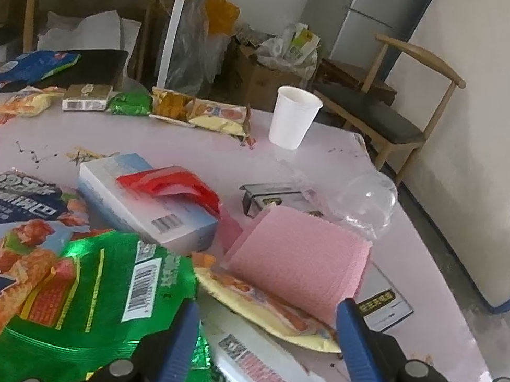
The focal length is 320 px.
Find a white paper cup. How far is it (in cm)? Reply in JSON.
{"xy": [295, 116], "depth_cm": 44.2}
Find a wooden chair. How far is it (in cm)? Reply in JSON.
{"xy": [389, 109], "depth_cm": 116.6}
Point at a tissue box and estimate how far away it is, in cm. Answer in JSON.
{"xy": [149, 202], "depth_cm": 25.5}
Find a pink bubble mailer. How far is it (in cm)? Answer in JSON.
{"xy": [300, 265], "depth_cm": 24.2}
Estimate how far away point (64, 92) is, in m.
0.389
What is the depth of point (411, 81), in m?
1.509
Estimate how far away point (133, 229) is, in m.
0.237
